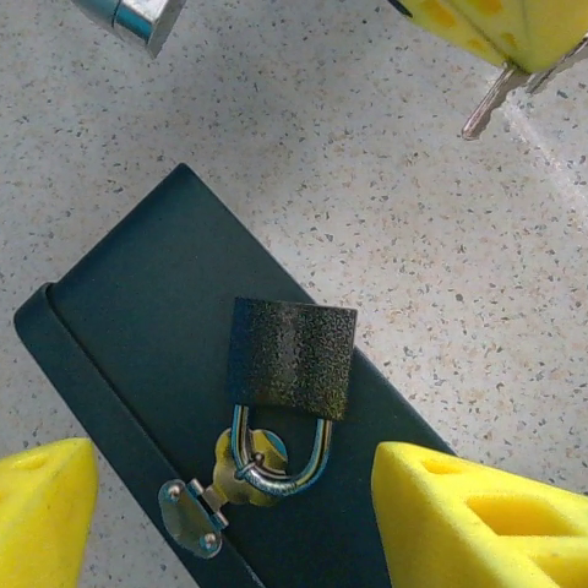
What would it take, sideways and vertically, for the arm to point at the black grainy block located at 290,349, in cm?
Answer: 1.4 centimetres right, 0.6 centimetres up
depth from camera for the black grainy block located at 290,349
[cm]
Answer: about 12.0 centimetres
